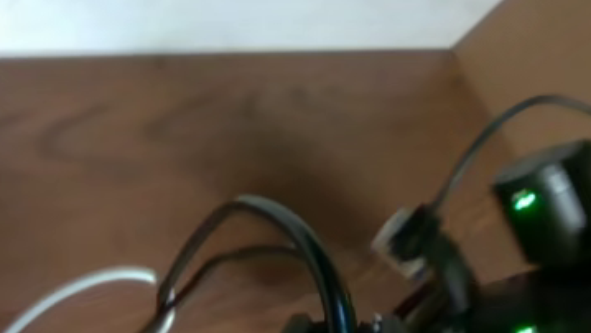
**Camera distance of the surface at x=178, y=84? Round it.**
Around 25 inches.

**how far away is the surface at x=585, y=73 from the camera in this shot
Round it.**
Around 35 inches.

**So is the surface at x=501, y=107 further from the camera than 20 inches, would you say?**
Yes.

